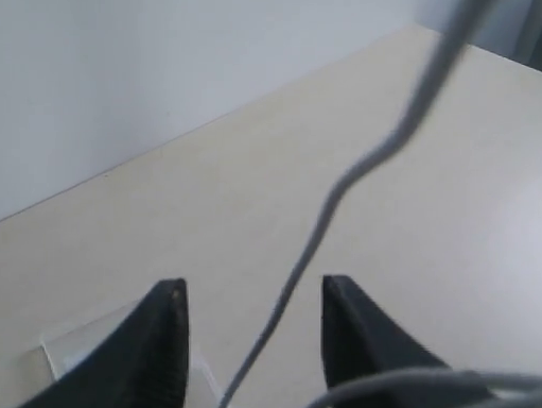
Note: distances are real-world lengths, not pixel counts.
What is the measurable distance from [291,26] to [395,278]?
39.4 centimetres

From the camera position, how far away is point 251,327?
0.48 meters

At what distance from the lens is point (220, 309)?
495 mm

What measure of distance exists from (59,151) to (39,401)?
0.54m

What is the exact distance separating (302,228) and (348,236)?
50 mm

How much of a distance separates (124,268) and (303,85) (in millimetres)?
419

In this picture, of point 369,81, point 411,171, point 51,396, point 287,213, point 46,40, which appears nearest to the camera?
point 51,396

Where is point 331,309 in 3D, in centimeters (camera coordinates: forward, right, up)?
(10.7, 1.2, -2.1)

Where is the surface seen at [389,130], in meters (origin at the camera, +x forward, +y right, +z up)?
(0.713, 0.161, 0.100)

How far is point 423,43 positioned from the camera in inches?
36.23

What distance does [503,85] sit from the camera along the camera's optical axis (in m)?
0.82

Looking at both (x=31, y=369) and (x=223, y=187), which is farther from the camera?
(x=223, y=187)

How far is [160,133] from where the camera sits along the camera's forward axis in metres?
0.66

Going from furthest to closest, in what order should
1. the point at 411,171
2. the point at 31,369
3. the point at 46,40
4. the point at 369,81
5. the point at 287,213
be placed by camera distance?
1. the point at 369,81
2. the point at 411,171
3. the point at 287,213
4. the point at 46,40
5. the point at 31,369

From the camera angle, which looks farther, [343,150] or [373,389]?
[343,150]

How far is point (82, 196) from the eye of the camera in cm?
60.1

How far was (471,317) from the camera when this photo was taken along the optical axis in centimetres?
50.4

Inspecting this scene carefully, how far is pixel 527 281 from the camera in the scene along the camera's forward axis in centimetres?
53.9

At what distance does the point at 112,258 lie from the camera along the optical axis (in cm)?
53.5

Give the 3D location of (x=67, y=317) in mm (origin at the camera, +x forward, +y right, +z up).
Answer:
(482, -188, -104)

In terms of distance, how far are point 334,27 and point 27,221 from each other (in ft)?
1.73

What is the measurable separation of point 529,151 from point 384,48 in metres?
0.32

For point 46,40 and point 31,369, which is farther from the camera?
point 46,40
